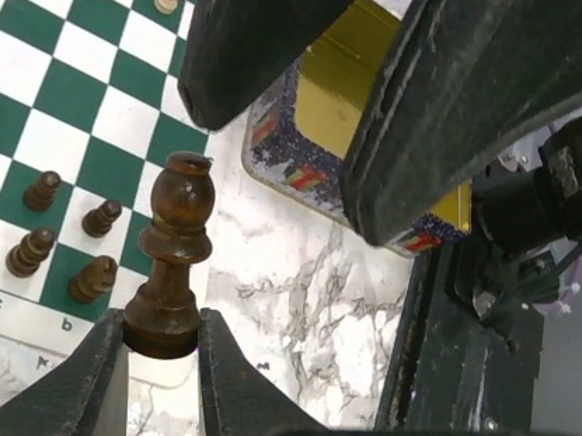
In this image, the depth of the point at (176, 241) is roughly 0.119 m.
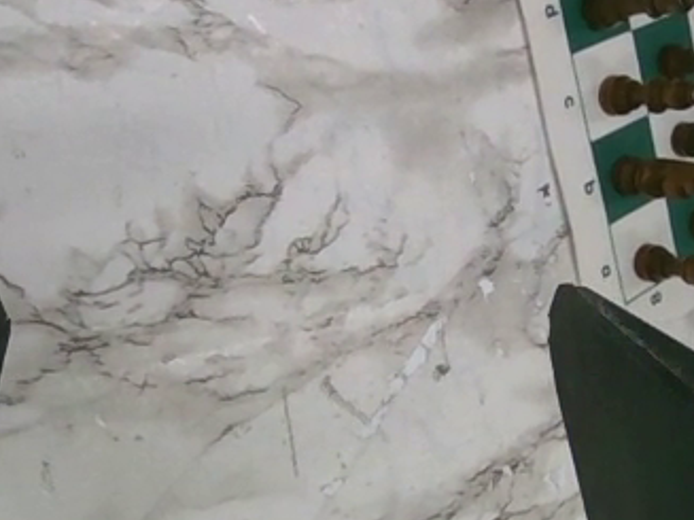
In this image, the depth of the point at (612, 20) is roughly 0.362 m.
